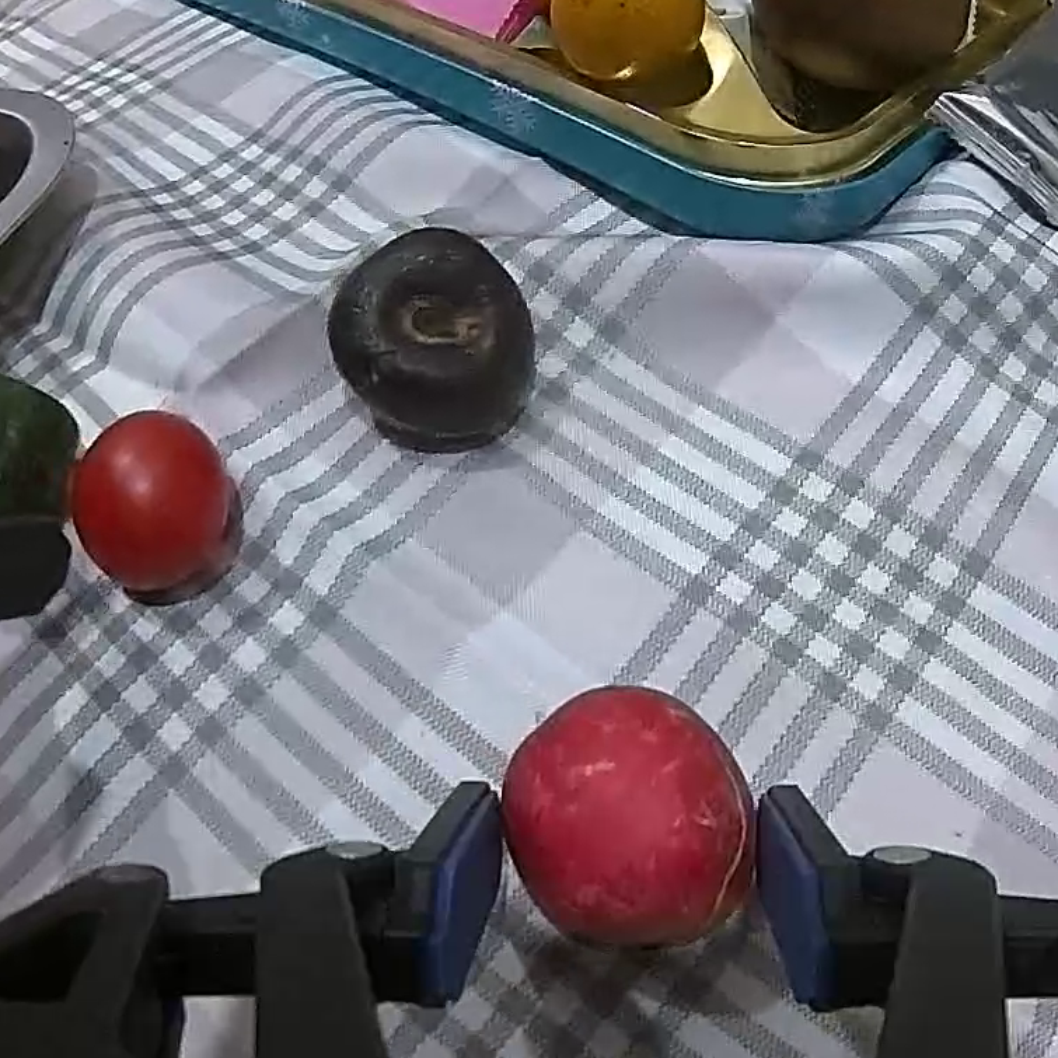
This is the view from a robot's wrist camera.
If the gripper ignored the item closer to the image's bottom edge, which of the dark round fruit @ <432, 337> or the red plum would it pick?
the dark round fruit
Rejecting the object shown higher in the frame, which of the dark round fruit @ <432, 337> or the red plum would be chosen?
the red plum
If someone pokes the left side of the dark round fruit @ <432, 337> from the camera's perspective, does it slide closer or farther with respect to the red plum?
closer
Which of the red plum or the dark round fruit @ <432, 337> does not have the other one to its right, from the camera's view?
the red plum
